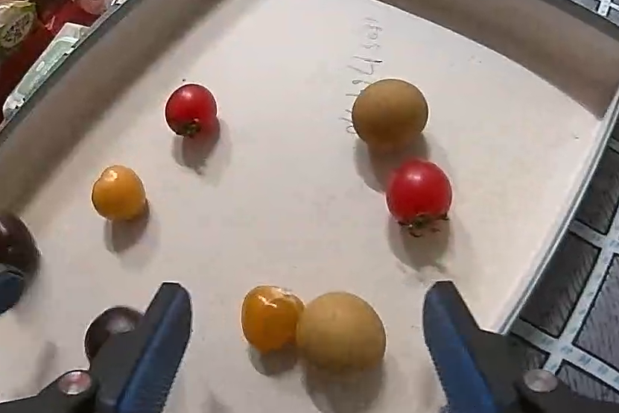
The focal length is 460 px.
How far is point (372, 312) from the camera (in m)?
0.130
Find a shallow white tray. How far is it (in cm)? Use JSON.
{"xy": [289, 8], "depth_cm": 21.9}
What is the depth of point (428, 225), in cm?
14.6
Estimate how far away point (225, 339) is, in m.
0.151
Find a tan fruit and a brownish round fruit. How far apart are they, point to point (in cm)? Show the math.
Tan fruit: at (339, 331), depth ≈ 12.4 cm
Brownish round fruit: at (389, 115), depth ≈ 15.3 cm
Gap in the image plane ≈ 6.7 cm
Depth gap = 15.3 − 12.4 = 2.9 cm
Distance = √(gap in the image plane² + depth gap²) = √(6.7² + 2.9²) = 7.3 cm
